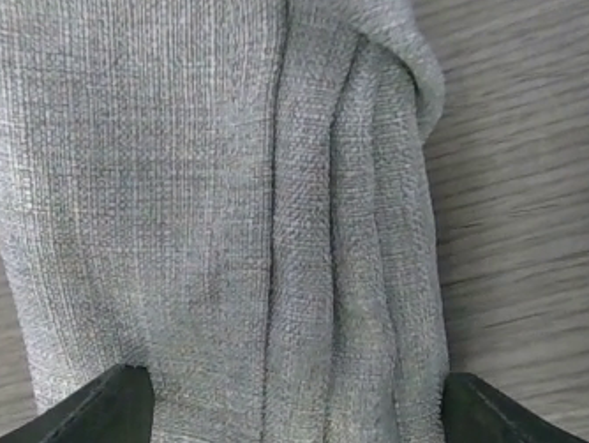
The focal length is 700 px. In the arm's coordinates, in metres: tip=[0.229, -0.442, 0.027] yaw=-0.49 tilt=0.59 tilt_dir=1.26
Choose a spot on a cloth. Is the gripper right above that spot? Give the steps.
Cloth: at (196, 71)
Where the gripper would land: (294, 390)
Gap right in the picture ≈ -0.017 m
Gap up in the picture ≈ 0.064 m
Picture right, in the arm's axes = (cos(yaw), sin(yaw)) = (cos(-0.49), sin(-0.49)) = (0.882, -0.471)
Picture up, in the arm's axes = (-sin(yaw), cos(yaw)) = (0.471, 0.882)
Move = gap right * picture right + gap up * picture up = -0.017 * (0.882, -0.471) + 0.064 * (0.471, 0.882) = (0.015, 0.064) m
New position = tip + move = (0.229, -0.442) + (0.015, 0.064) = (0.244, -0.378) m
Distance to move = sqrt(0.015^2 + 0.064^2) = 0.066 m
Lined up (within 0.02 m)? 0.066 >= 0.02, so no
